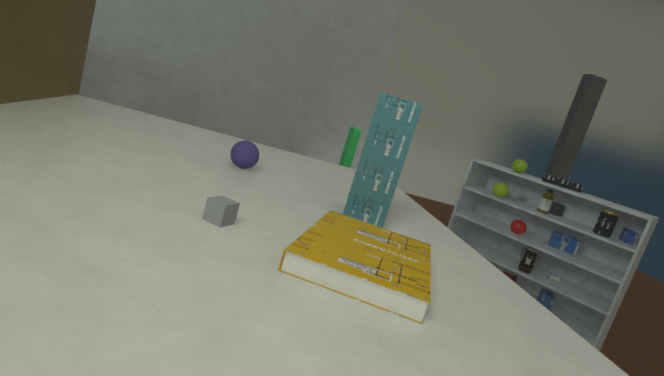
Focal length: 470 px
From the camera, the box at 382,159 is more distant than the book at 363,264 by 0.262 m.
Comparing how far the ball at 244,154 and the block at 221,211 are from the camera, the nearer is the block.
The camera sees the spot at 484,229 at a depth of 2.736 m.
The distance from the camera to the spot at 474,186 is 2.625 m.
